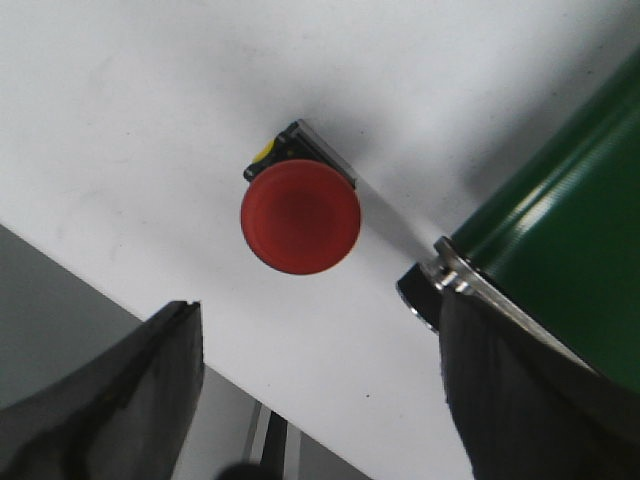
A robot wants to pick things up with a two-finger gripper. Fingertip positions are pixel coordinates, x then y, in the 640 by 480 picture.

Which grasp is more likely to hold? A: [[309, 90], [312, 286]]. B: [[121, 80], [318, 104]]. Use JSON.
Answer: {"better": "A", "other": "slips"}

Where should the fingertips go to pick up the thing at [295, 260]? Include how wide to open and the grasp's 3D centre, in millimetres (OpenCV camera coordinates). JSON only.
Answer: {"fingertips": [[220, 188], [382, 202]], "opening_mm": 60, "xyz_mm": [-7, -8, 183]}

